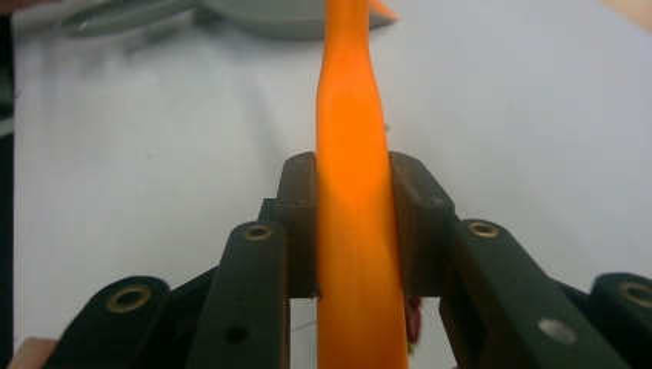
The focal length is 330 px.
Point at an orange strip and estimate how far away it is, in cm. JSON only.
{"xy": [360, 320], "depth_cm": 8.1}
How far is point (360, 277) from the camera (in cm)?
8.4
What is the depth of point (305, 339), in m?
0.172
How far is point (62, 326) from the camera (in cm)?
17.8
